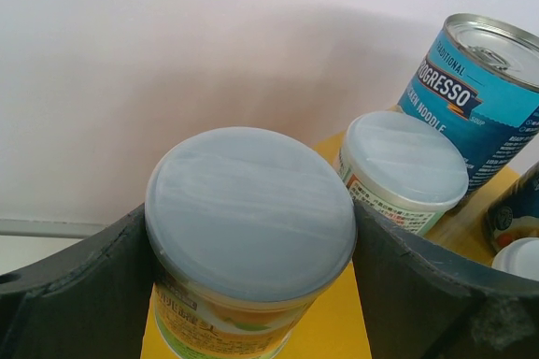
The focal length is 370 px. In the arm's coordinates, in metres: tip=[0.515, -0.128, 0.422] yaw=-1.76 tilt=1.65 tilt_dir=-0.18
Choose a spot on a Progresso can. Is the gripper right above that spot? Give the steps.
Progresso can: pixel (483, 86)
Spot straight below the gripper: (255, 211)
Offset right in the image ≈ 0.121 m
Offset up in the image ≈ 0.077 m
Image right, in the arm's axes = (cos(yaw), sin(yaw)) = (cos(-1.76), sin(-1.76)) = (-0.188, -0.982)
Image up, in the arm's axes = (-sin(yaw), cos(yaw)) = (0.982, -0.188)
Move = offset right · image right + offset up · image up = 0.121 · (-0.188, -0.982) + 0.077 · (0.982, -0.188) = (0.053, -0.133) m
New position = tip + move = (0.515, -0.128) + (0.053, -0.133) = (0.568, -0.261) m
Length of the move = √(0.053² + (-0.133)²) = 0.143 m
Lined up (within 0.02 m)? 0.143 ≥ 0.02, so no
